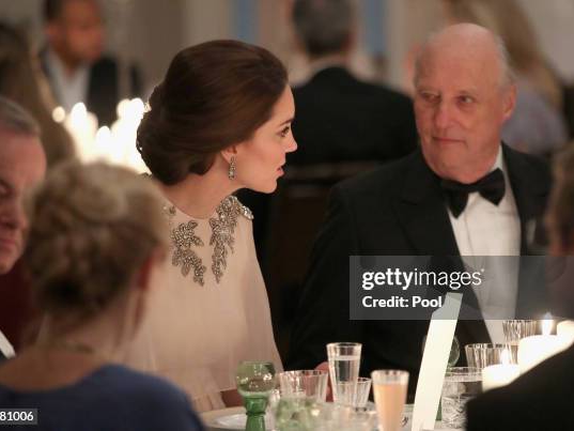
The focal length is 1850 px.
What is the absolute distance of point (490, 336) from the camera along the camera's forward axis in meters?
5.74

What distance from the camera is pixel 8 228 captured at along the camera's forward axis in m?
4.61

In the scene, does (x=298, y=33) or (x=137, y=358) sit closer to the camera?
(x=137, y=358)

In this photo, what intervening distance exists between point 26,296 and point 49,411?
322 cm

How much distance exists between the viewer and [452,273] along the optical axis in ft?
19.2

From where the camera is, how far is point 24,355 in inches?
124

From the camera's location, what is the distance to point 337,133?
28.9 ft

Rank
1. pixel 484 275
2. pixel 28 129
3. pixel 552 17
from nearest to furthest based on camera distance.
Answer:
pixel 28 129
pixel 484 275
pixel 552 17

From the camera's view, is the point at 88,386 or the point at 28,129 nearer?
the point at 88,386

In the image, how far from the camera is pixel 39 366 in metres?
3.09

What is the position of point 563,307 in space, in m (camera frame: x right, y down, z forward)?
(0.70, 0.23, 4.70)

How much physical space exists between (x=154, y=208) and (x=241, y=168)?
7.42 feet

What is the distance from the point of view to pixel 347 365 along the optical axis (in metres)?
4.20

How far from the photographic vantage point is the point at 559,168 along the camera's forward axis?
3.37 meters

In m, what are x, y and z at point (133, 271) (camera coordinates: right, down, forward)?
(-0.25, 0.09, 3.07)

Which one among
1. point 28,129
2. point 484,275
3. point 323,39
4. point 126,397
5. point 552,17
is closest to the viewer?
point 126,397

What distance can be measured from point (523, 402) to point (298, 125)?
5451mm

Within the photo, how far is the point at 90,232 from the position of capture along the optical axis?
303 centimetres

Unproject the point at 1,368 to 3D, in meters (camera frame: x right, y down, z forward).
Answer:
(-0.49, 0.26, 3.16)

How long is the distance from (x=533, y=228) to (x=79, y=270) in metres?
3.18

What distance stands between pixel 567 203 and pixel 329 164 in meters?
5.61

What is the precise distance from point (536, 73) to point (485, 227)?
4195 millimetres
